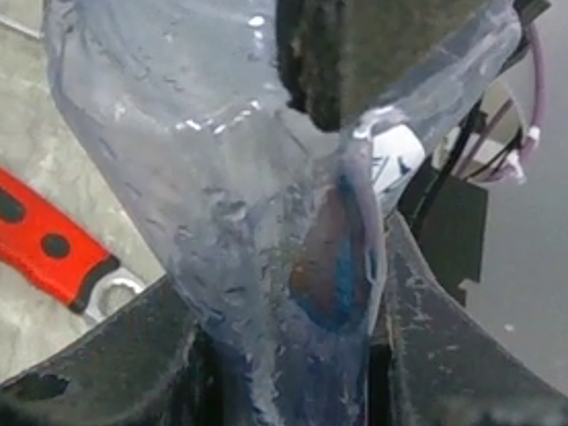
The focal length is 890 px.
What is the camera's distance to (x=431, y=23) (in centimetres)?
6.8

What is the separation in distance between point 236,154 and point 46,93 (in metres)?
0.421

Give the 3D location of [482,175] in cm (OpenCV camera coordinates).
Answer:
(12.8, -2.5, 56.0)

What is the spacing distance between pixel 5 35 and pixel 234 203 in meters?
0.437

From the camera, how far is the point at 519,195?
0.569m

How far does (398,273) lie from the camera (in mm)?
111

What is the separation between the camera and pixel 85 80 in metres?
0.081

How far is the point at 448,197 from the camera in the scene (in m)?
0.543

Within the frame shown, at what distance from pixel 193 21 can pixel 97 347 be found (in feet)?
0.113

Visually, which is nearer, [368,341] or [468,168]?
[368,341]

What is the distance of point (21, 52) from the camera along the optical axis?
48.2cm

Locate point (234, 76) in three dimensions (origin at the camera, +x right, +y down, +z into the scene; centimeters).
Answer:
(-0.4, -1.2, 7.6)

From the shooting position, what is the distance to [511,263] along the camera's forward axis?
1.785ft

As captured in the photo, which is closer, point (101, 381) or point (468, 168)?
point (101, 381)

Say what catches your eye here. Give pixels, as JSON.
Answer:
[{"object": "clear bottle", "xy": [185, 76]}]

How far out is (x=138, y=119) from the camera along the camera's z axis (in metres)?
0.079
